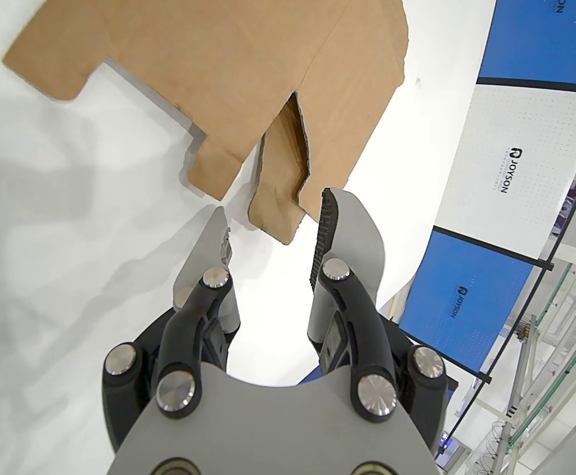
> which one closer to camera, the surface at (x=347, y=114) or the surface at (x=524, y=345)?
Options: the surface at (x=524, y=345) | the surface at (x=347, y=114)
the surface at (x=347, y=114)
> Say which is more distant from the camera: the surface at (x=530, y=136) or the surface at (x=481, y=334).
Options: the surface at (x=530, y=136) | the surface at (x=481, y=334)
the surface at (x=481, y=334)
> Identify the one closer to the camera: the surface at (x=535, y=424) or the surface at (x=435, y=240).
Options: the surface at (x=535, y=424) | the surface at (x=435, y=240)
the surface at (x=435, y=240)
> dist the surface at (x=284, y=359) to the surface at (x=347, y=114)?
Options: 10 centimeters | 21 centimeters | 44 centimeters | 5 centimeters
21 centimeters
